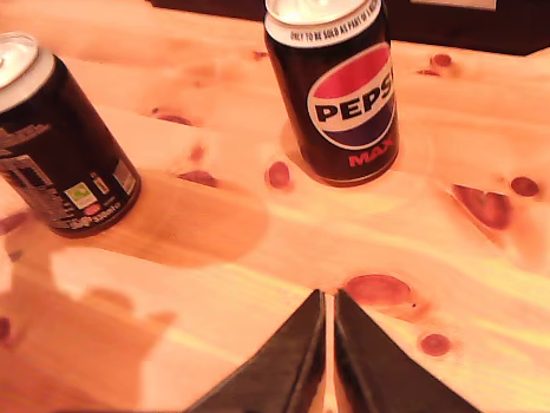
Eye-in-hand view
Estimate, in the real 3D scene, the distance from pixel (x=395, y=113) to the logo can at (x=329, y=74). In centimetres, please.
6.4 centimetres
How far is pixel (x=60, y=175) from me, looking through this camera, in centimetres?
31.4 centimetres
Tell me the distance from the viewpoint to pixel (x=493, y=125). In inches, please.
12.9 inches
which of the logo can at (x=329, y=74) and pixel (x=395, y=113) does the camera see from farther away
Pixel (x=395, y=113)
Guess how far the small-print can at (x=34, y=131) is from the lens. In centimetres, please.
29.0 centimetres
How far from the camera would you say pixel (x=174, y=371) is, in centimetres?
28.0 centimetres
